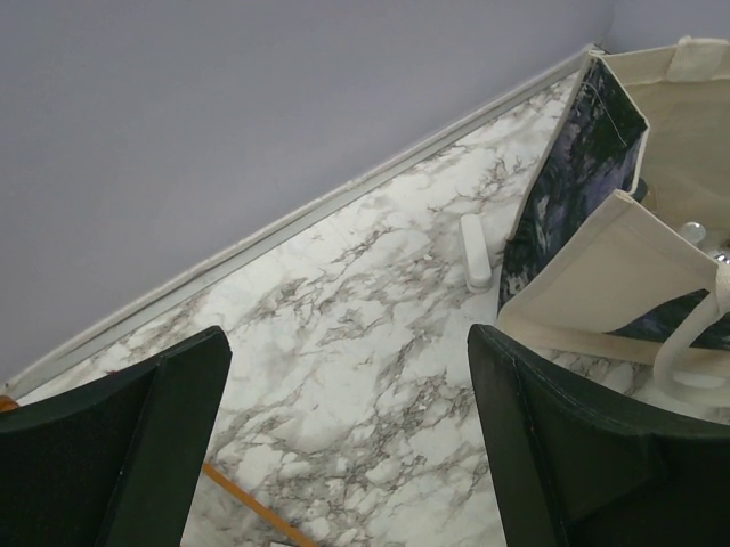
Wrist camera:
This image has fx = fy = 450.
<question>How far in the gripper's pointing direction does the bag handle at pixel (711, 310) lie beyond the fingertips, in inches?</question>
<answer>3.2 inches.</answer>
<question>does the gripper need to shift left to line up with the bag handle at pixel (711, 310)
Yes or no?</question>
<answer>No.</answer>
